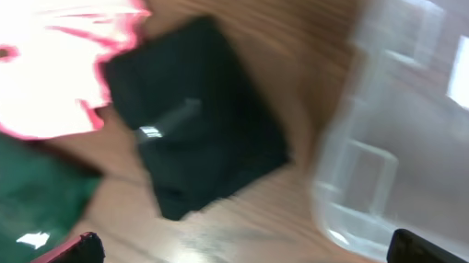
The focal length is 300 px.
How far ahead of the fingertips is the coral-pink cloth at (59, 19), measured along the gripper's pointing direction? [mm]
234 millimetres
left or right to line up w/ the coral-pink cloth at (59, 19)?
Left
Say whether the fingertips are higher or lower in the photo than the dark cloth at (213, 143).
Lower
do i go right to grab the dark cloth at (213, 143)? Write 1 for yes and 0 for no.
0
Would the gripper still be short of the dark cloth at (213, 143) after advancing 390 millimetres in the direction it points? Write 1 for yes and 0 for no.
0
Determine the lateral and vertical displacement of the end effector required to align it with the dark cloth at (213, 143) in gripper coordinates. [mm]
Left by 23 millimetres, down by 50 millimetres
